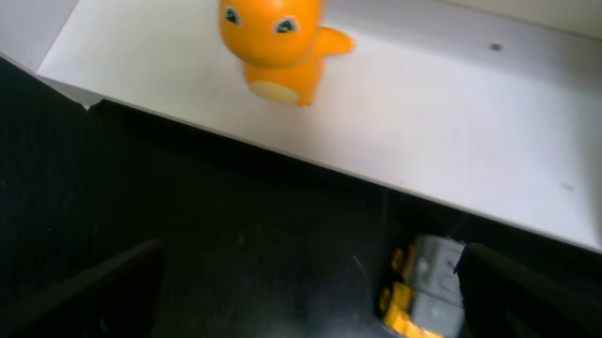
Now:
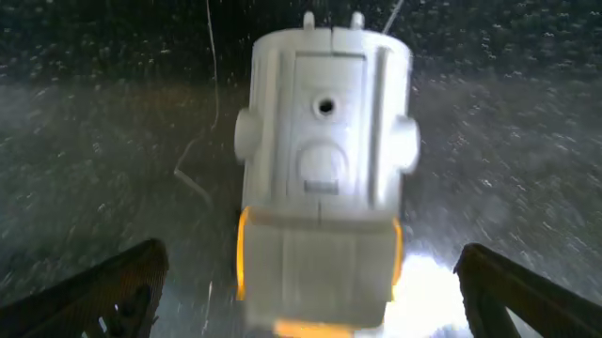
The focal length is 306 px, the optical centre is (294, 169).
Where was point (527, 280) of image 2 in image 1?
on the gripper
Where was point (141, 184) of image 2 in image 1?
[332, 267]
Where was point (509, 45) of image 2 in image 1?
[508, 258]
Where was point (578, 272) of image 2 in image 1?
out of view
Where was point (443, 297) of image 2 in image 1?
out of view
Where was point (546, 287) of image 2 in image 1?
on the gripper
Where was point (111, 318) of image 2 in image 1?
on the gripper
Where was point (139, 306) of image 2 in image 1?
on the gripper
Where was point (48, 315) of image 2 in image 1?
on the gripper
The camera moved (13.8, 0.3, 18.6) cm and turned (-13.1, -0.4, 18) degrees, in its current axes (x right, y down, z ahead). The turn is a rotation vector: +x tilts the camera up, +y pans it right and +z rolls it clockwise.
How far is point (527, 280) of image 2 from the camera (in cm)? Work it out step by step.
Match in image 1: it moves with the camera, so can't triangulate
Estimated depth: about 6.7 cm
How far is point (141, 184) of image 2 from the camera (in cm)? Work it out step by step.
Match in image 1: (332, 267)
Lens distortion: small
Without the rotation = (332, 267) rotated by (13.1, 0.4, -18) degrees = (349, 179)
Shift in x = 349 - 141 = 208 px
Pixels from centre = 349 - 294 = 55 px
Depth = (focal length * move right - pixels from centre * move ahead) / shift = (306 * 13.8 - 55 * 18.6) / 208 = (4222.8 - 1023) / 208 = 3199.8 / 208 = 15.4 cm
